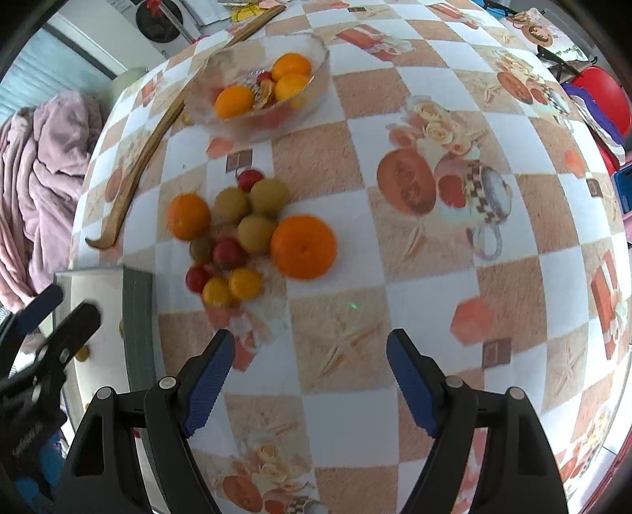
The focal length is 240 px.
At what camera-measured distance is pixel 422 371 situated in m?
0.075

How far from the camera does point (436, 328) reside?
136 mm

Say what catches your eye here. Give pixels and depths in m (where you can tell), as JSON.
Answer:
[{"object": "checked tablecloth", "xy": [427, 276], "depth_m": 0.141}, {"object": "bigger orange", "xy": [303, 246], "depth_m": 0.131}, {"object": "clear glass bowl", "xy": [316, 79]}, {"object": "smaller orange", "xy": [188, 215], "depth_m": 0.157}]

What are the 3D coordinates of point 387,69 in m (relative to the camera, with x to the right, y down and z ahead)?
(0.075, -0.192, 0.165)

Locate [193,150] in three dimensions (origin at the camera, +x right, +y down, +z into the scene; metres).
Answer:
(-0.116, -0.120, 0.202)

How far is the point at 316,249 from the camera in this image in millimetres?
131

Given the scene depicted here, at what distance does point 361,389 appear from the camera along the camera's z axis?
0.465 feet

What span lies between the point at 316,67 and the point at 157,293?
24.4 centimetres

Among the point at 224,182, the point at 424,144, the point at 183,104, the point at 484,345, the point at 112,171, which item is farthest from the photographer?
the point at 112,171

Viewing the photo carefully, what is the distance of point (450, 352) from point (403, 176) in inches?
4.84

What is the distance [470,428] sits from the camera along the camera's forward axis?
4.5 cm

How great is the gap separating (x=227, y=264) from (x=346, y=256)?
0.078m

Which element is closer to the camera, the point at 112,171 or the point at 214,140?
the point at 214,140

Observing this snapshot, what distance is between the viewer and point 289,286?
16.1 cm

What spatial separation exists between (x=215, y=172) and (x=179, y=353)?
0.159m

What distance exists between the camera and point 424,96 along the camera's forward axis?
6.06 inches

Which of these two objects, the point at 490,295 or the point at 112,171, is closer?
the point at 490,295

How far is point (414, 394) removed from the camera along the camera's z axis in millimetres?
74
